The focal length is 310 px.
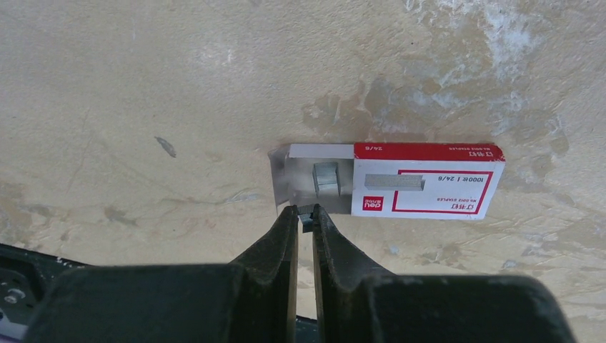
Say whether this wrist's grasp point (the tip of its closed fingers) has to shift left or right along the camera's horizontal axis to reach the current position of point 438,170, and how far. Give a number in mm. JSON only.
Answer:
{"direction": "right", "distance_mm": 62}

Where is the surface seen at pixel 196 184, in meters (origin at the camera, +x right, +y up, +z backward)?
(-0.067, -0.005, -0.184)

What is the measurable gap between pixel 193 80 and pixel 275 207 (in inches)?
3.29

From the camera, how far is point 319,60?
5.22 inches

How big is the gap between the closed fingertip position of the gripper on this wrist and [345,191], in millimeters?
30

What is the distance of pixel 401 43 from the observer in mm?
125

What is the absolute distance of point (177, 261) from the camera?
234mm

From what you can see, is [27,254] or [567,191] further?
[27,254]

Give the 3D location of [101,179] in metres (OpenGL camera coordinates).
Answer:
(-0.127, -0.002, -0.189)

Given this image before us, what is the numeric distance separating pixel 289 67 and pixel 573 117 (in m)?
0.128

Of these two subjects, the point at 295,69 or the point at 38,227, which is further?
the point at 38,227

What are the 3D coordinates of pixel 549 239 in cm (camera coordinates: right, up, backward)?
(14.3, -3.8, -18.3)

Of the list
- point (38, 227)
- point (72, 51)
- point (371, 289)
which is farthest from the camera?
point (38, 227)

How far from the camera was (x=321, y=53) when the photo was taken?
13.1cm

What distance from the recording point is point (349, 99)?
0.466 ft

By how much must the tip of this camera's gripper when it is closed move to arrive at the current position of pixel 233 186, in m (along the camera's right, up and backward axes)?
(-0.042, 0.020, -0.033)

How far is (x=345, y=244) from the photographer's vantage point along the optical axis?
0.096 meters

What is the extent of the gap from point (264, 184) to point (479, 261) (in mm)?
147

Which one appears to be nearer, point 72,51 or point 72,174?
point 72,51

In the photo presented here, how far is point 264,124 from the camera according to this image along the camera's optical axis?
0.154 m

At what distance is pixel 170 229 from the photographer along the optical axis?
0.211 metres

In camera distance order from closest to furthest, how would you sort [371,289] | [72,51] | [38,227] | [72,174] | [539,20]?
[371,289], [539,20], [72,51], [72,174], [38,227]

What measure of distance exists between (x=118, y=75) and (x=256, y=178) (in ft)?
0.274

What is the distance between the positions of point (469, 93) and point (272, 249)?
0.108 meters

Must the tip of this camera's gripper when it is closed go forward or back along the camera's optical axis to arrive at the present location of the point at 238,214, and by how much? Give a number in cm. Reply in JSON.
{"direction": "forward", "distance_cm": 4.7}

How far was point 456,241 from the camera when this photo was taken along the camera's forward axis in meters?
0.191

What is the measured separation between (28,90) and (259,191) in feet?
0.418
